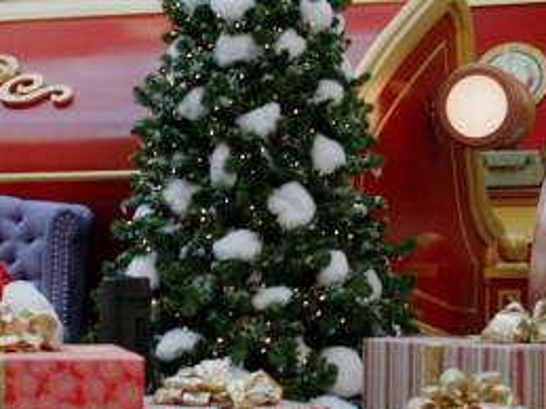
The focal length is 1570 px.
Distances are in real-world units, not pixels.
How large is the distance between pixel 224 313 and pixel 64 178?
1.44 meters

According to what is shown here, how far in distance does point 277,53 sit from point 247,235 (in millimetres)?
556

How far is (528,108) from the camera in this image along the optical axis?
5.35m

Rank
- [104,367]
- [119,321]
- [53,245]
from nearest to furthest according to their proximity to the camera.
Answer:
[104,367] → [119,321] → [53,245]

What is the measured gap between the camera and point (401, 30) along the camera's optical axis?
5.55 metres

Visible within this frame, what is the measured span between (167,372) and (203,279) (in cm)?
30

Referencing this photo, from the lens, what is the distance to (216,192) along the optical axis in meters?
4.63

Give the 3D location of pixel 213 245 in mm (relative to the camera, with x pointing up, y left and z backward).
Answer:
(-120, 172, -4590)

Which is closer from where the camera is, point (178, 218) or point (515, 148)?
point (178, 218)

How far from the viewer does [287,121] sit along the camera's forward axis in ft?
15.3

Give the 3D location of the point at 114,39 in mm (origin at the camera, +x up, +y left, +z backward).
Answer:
(663, 630, -6253)

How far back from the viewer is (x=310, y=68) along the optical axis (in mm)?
4694

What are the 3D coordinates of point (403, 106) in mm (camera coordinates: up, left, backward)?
(344, -455, -5575)

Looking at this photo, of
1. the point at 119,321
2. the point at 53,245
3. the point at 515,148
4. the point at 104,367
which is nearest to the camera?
the point at 104,367

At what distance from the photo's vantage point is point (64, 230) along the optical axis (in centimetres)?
545

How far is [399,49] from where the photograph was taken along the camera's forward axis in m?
5.50

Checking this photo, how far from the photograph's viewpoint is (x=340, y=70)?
4838 mm

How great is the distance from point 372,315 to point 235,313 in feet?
1.36

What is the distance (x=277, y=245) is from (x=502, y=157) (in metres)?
2.57

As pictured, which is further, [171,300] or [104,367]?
[171,300]

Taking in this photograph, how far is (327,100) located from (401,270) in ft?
3.60

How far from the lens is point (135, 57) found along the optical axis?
20.0 feet

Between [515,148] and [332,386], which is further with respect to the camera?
[515,148]
